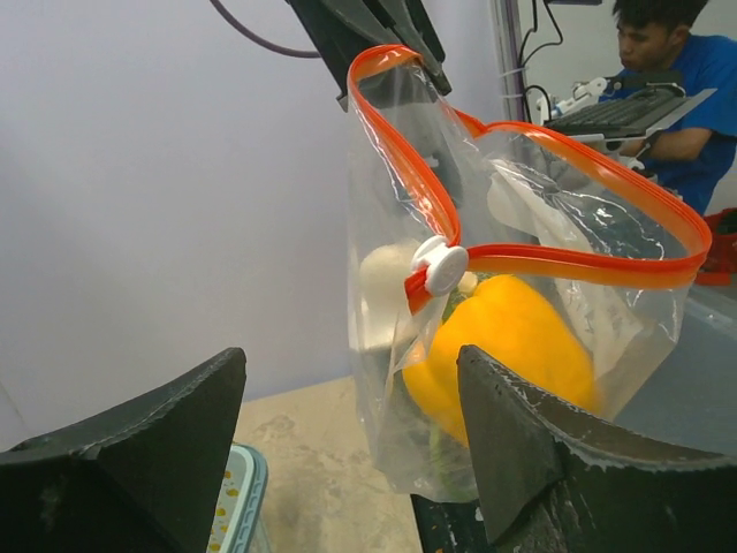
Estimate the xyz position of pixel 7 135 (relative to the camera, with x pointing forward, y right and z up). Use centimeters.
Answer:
(69.9, -57.9, 22.9)

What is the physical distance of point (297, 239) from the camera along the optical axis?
795 millimetres

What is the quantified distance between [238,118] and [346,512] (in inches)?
23.69

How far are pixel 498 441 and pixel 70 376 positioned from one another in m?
0.97

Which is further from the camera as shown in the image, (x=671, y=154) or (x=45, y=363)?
(x=671, y=154)

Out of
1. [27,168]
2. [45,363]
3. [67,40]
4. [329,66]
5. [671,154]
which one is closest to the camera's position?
[329,66]

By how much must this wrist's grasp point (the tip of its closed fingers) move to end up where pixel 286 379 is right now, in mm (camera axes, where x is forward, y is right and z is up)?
(737, -166, -171)

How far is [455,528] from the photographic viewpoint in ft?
1.63

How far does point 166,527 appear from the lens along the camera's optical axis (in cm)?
9.0

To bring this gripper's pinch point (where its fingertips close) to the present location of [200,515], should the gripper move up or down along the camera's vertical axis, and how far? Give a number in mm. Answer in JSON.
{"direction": "down", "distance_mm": 32}

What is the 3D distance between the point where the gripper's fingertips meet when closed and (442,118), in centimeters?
14.3

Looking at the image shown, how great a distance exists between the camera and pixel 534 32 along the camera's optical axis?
1.917ft

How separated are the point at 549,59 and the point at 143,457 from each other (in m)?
1.80

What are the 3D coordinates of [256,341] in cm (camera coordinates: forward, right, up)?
(85.3, -22.5, -11.6)

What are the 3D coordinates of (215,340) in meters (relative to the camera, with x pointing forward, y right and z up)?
(0.844, -0.299, -0.113)

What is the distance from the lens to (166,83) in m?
0.69

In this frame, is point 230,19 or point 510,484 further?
point 230,19

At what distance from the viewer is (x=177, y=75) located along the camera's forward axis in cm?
68.9

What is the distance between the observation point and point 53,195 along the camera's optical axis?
0.74 meters

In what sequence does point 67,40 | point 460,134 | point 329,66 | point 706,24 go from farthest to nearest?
point 706,24 > point 67,40 > point 329,66 > point 460,134

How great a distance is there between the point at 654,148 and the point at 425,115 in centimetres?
124.5

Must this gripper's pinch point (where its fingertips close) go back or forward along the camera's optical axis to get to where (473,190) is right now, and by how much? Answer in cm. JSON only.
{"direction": "forward", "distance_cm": 7.6}

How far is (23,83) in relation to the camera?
0.68m

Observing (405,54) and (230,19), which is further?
(230,19)

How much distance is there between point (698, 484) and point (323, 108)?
2.455 ft

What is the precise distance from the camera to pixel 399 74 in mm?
235
